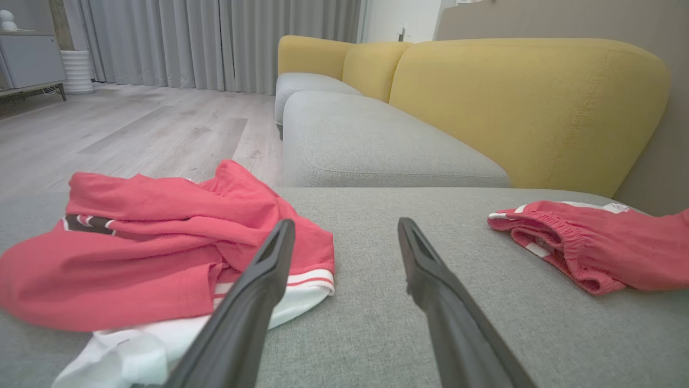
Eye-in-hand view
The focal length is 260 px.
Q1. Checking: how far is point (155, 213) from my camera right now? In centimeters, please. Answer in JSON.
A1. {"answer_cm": 19.8}

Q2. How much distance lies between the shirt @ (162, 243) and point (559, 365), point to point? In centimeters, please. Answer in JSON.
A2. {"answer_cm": 27.7}

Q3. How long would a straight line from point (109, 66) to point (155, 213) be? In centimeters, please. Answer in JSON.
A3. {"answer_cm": 380.6}

